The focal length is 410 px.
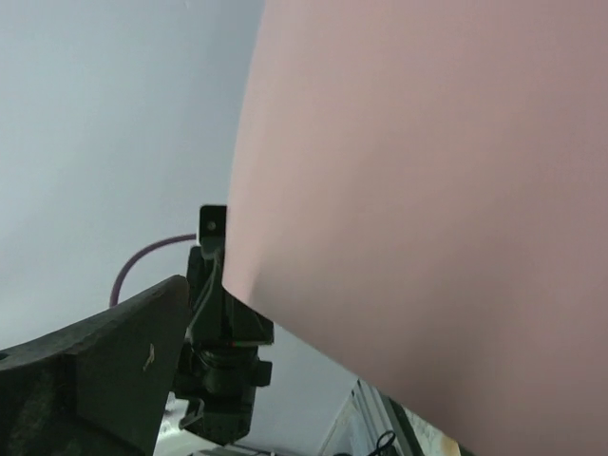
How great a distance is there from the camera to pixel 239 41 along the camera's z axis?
0.681m

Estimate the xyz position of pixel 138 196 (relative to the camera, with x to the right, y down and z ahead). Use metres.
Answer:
(-0.298, -0.057, 0.740)

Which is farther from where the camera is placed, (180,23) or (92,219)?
(92,219)

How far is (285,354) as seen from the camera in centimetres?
87.2

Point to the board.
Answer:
(491, 209)

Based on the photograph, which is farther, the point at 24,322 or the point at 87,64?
the point at 24,322

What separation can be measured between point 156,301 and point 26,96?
2.414ft

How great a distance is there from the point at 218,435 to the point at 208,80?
0.543 metres

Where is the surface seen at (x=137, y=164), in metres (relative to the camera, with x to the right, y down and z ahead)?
(-0.293, -0.111, 0.724)

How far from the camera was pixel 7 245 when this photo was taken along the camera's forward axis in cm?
74.6

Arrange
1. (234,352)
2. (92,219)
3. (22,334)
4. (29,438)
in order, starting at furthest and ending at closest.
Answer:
(22,334)
(92,219)
(234,352)
(29,438)

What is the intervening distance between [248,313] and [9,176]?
0.650 m

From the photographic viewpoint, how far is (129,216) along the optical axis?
2.461 feet

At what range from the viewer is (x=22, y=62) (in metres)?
0.660

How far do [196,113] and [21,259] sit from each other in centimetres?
42.5

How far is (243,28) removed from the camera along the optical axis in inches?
26.62

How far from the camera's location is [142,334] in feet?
0.343

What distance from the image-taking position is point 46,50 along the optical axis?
0.658 m
